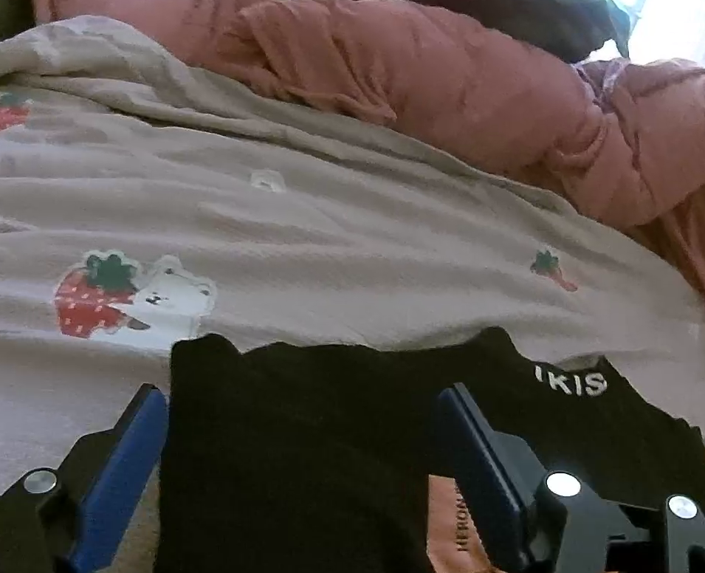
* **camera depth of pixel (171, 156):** 36.7 cm.
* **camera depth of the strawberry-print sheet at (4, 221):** 22.9 cm.
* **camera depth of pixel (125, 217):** 28.3 cm.
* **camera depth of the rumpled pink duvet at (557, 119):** 51.0 cm.
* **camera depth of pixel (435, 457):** 23.1 cm.
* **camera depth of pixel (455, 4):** 51.3 cm.
